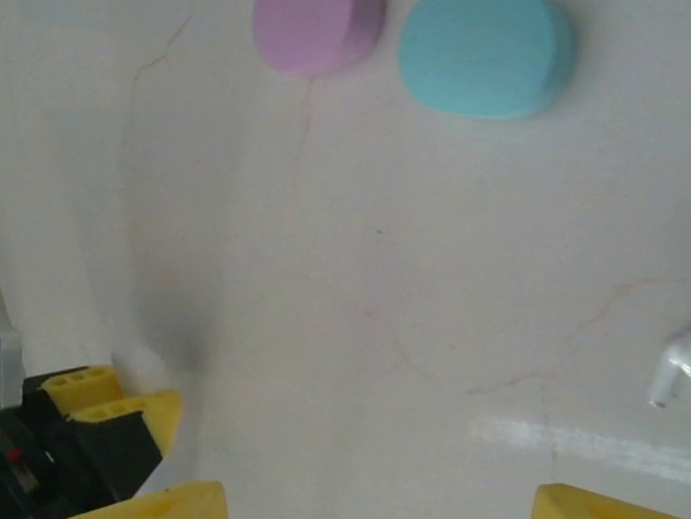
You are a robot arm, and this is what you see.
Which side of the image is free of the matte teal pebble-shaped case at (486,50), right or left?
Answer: left
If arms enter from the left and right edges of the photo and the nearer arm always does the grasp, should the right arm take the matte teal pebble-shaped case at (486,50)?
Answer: yes
